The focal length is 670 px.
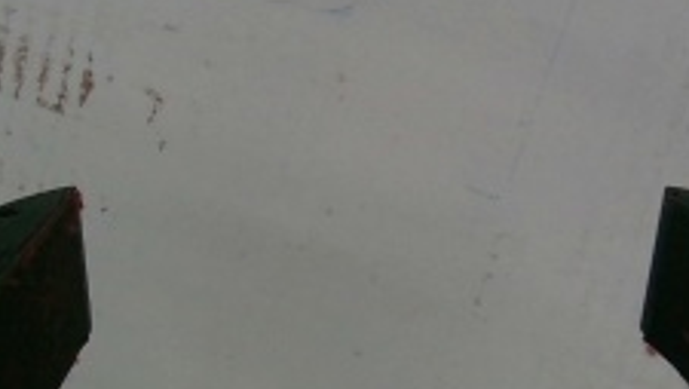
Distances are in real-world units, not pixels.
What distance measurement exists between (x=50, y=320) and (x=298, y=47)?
0.675 feet

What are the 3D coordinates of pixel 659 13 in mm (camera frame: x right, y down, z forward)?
(119, -69, 257)

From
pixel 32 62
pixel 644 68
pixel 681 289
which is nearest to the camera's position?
pixel 681 289

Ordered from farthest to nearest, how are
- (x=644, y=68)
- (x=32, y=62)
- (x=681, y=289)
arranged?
(x=32, y=62) > (x=644, y=68) > (x=681, y=289)

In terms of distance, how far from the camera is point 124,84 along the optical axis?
281 millimetres

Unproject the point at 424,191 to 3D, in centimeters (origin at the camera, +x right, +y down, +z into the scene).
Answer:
(3.2, -0.1, 27.6)

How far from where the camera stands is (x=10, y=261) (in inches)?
2.81

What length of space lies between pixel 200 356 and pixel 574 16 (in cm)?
21.2

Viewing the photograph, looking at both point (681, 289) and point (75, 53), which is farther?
point (75, 53)

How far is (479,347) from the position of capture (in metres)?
0.284

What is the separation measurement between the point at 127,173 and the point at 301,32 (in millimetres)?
98

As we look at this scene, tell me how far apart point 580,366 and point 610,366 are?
0.039 ft

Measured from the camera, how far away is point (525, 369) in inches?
11.17

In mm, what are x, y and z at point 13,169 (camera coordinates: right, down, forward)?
(-150, -11, 292)

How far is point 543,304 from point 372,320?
0.071 metres

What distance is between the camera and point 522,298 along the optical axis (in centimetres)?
27.9

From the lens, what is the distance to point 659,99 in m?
0.262

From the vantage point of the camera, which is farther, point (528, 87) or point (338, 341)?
point (338, 341)

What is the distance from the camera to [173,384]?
0.988 feet

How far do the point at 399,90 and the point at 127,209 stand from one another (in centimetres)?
13.0

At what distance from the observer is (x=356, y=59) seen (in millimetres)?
270

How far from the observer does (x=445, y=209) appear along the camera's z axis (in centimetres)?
27.6
